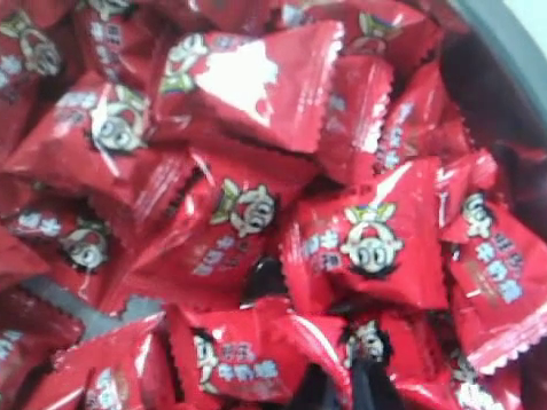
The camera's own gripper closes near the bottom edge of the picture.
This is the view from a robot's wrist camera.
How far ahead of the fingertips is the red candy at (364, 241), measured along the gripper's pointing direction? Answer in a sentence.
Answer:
Ignoring sideways offset, the red candy at (364, 241) is ahead of the fingertips along the gripper's pointing direction by 0.009m.
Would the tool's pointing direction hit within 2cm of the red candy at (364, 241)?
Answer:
Nope.
